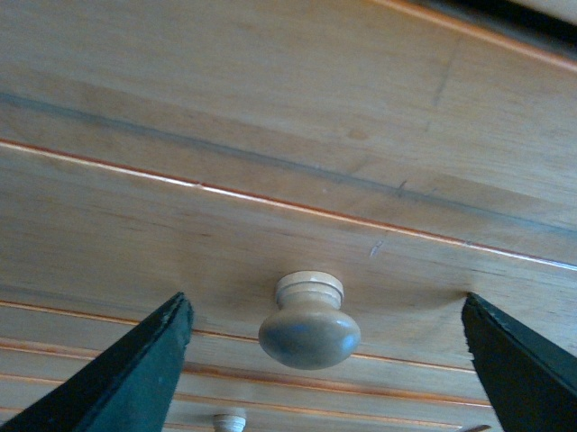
Please tell me whether point column 267, row 379 or point column 100, row 148 is farther from the camera. Point column 267, row 379.
Is point column 471, row 220 in excess of 30mm from the lens? True or false? True.
Estimate the camera's range to point column 434, row 154. Measure in mm. 65mm.
Quick one: depth of point column 276, row 178? Measure in mm. 70mm.
Estimate depth: point column 155, row 349. Measure in mm. 77mm.
What distance is point column 294, row 229 from the camera at? Measure in mm. 80mm.
How distant is point column 155, row 349 from point column 434, row 154? Measure in mm. 69mm.
Can you measure point column 294, row 229 to point column 276, row 178? Measure in mm. 15mm.
